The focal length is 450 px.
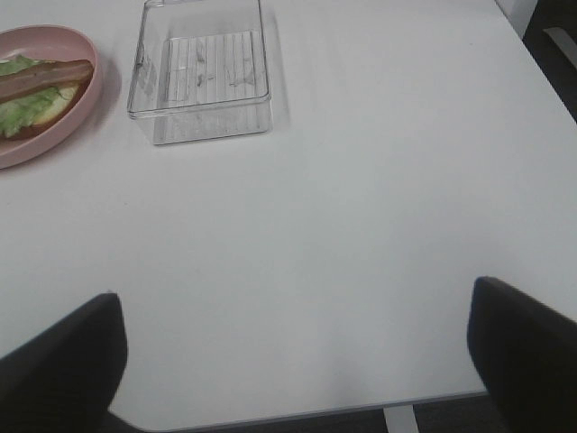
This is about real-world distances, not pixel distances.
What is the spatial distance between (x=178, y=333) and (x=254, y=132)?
203mm

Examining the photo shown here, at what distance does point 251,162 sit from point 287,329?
164 mm

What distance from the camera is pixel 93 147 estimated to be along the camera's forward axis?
0.453 metres

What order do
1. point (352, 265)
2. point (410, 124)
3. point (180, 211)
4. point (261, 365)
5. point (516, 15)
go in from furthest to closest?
point (516, 15) → point (410, 124) → point (180, 211) → point (352, 265) → point (261, 365)

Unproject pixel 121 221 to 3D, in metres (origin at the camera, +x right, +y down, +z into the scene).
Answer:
(-0.147, 0.019, 0.398)

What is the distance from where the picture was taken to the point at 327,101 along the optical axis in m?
0.464

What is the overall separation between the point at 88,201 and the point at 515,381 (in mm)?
393

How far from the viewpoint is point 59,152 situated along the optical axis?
45.3 cm

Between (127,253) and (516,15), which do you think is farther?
(516,15)

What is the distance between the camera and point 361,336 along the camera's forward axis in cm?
32.3

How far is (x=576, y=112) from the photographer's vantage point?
431mm

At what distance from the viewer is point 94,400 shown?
0.102 metres

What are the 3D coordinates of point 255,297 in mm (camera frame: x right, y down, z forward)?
(-26, 75, 347)

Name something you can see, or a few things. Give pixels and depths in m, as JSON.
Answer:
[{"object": "plate", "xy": [90, 90], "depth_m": 0.457}]

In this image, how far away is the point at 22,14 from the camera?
23.76 inches

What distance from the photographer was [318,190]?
0.399m

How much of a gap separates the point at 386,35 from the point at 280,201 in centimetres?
25.2

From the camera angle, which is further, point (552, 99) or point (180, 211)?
point (552, 99)
